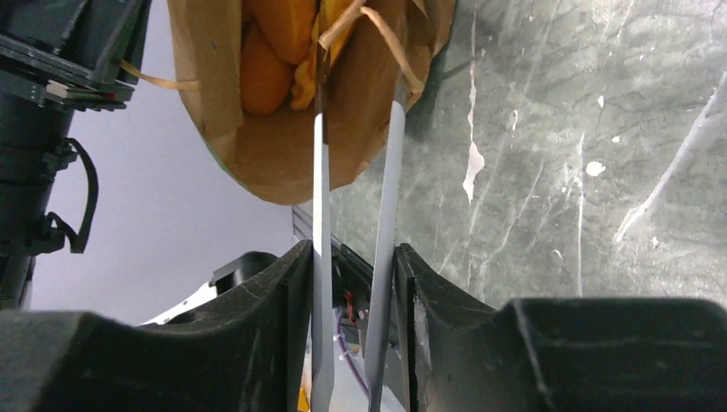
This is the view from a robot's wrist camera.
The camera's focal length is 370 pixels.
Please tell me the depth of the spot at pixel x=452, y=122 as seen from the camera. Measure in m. 0.252
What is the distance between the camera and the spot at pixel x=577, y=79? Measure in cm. 16.6
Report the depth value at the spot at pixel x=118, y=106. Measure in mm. 255
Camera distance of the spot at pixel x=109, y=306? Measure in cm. 62.9
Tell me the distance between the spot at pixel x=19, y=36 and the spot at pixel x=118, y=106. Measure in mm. 59
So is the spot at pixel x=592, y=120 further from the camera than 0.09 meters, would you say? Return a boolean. true
